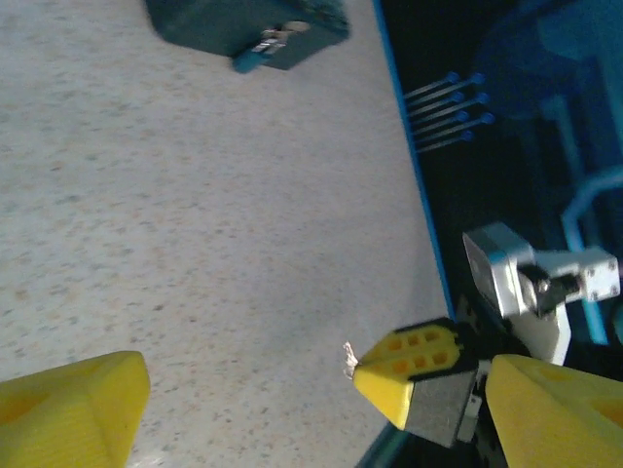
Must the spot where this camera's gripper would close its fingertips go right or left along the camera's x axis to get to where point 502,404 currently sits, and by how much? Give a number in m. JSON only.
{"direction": "right", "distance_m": 0.042}

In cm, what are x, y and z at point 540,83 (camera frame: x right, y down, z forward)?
(37.6, -24.6, 61.5)

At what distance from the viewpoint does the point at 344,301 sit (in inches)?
15.29

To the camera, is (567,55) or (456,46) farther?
(456,46)

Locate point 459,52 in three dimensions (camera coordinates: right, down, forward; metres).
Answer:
(0.268, -0.327, 0.678)

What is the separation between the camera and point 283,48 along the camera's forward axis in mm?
328

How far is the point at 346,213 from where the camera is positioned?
431 millimetres

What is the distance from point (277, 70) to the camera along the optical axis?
37.7cm

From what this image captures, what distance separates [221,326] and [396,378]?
11.7 cm

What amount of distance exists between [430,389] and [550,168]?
1.831 ft

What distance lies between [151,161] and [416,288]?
0.43 m

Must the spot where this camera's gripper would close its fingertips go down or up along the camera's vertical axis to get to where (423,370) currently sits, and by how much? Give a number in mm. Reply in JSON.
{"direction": "down", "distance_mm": 44}

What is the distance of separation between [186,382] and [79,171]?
133 millimetres

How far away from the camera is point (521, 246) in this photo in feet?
0.64

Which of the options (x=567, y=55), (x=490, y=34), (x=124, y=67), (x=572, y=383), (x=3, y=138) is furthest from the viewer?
(x=490, y=34)

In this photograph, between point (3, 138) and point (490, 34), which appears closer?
point (3, 138)

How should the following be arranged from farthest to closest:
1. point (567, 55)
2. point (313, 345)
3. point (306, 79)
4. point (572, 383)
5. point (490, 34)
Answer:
1. point (490, 34)
2. point (567, 55)
3. point (306, 79)
4. point (313, 345)
5. point (572, 383)

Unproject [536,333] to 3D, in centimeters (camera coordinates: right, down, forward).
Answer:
(12.7, 5.7, 21.2)

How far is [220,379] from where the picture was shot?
0.24 m

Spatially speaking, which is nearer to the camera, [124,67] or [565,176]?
[124,67]

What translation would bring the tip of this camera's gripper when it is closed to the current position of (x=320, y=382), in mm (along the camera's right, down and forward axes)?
(7, 95, 235)

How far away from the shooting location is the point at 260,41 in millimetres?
299

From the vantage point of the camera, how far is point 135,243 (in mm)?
215

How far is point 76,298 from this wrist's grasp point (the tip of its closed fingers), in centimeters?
14.7

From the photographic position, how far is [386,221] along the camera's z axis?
0.53 meters

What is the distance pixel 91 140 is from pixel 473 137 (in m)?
0.64

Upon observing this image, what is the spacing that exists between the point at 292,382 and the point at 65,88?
248 millimetres
